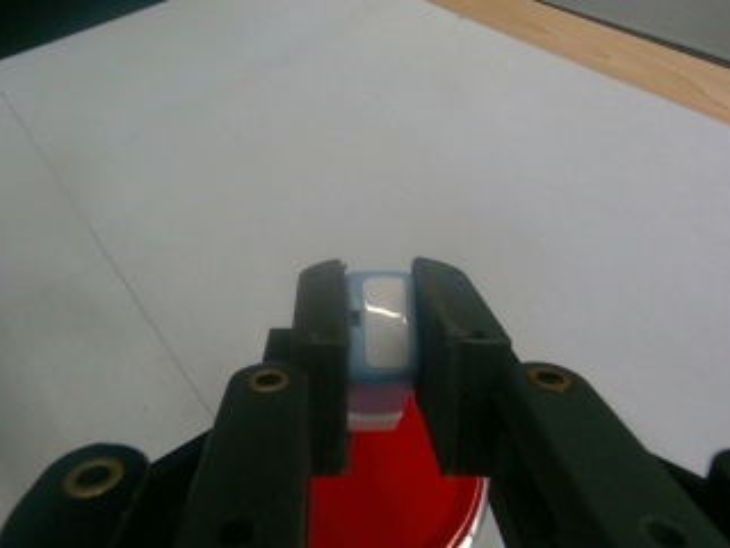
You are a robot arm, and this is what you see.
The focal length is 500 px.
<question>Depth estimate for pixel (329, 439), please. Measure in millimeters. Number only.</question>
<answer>70</answer>
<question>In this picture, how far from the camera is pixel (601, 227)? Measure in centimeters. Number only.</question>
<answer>23</answer>
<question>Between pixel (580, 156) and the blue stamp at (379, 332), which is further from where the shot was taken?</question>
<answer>pixel (580, 156)</answer>
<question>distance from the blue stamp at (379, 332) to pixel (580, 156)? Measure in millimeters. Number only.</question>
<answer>225</answer>
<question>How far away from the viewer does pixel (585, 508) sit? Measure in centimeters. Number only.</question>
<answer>5</answer>
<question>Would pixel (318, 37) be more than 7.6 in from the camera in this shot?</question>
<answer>yes</answer>
